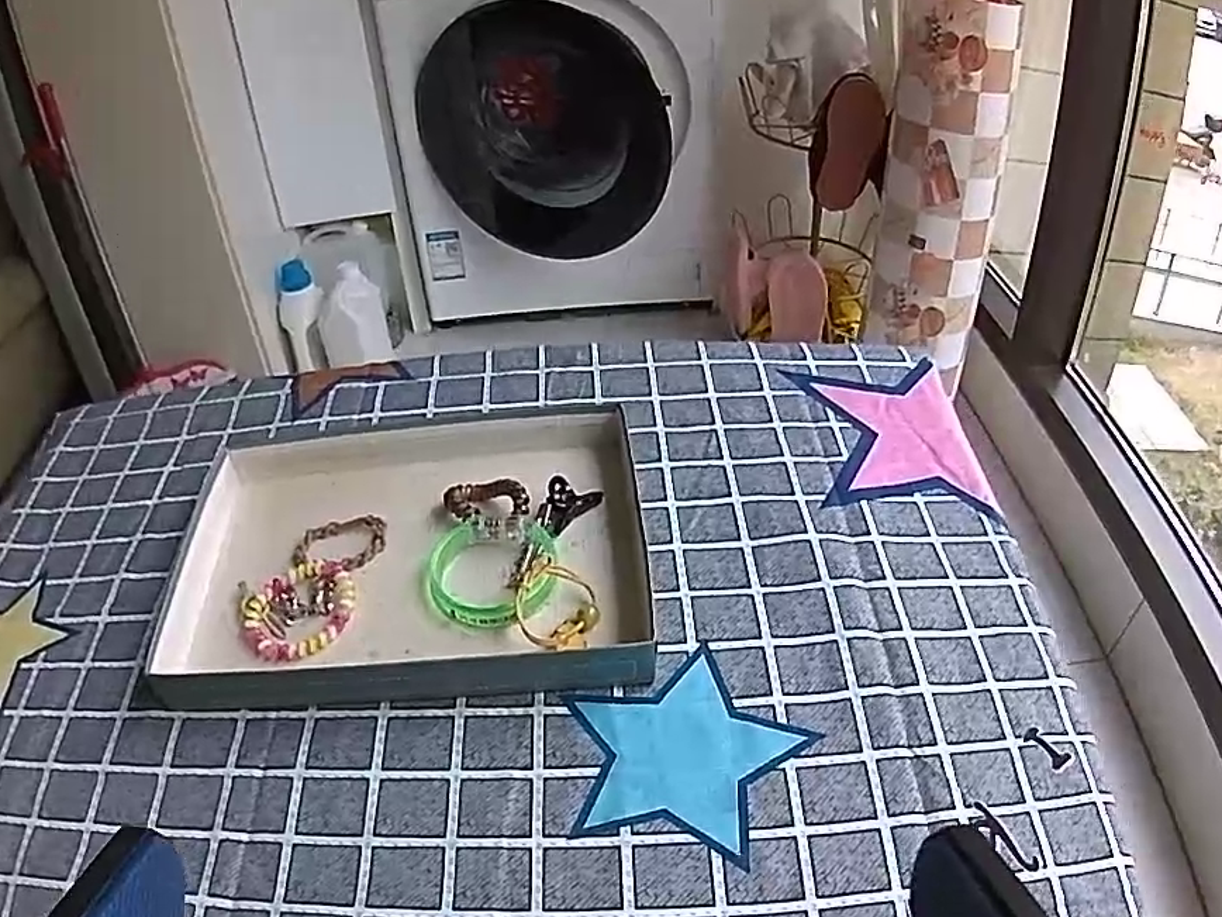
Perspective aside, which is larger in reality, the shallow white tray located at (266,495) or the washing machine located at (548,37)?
the washing machine
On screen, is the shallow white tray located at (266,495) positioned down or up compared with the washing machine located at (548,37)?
down
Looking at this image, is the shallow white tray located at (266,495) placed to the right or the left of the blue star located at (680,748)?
left
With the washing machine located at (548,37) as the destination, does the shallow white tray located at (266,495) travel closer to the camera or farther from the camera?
farther
